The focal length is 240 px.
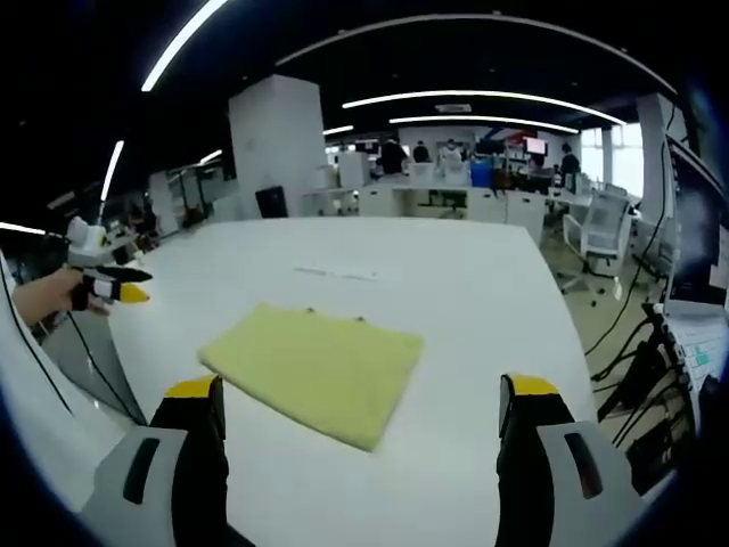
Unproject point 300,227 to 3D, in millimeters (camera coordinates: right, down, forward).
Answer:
(-312, -240, 1202)

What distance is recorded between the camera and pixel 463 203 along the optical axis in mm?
4239

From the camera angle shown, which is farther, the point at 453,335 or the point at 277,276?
the point at 277,276

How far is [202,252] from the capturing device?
1.076m

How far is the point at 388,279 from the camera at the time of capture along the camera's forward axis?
59.9cm

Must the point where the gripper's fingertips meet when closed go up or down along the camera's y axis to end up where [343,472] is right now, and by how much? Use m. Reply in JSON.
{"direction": "down", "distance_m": 0.164}

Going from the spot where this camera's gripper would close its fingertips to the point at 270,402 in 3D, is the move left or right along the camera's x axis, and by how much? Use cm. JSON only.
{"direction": "left", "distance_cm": 14.1}

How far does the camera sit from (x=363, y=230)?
1011 mm

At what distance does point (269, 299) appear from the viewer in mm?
574

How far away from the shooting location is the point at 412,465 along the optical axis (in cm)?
19.9

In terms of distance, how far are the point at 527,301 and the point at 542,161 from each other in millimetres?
4238

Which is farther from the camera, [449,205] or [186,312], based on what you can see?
[449,205]

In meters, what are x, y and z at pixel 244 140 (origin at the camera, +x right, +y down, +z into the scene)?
(-1.721, -1.970, 2.880)

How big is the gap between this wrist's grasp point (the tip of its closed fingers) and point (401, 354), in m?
0.248

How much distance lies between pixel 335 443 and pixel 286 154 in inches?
132.17

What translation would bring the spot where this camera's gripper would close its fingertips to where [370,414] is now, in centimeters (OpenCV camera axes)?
(0.1, 12.2, 14.1)

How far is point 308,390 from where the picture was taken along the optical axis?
31.3 centimetres

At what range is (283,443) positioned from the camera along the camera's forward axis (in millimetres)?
235

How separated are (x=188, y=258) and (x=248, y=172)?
8.546ft

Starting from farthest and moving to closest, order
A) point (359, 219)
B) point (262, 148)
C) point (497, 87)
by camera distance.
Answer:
point (497, 87) > point (262, 148) > point (359, 219)

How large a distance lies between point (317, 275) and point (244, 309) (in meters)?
0.223

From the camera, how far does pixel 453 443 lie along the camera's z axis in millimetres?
214

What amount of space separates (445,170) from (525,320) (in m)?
2.244

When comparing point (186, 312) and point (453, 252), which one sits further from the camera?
point (453, 252)

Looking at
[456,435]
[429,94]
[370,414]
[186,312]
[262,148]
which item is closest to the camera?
[456,435]

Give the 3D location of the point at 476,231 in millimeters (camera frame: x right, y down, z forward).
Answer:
(455, -165, 864)

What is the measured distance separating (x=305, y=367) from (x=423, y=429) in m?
0.201
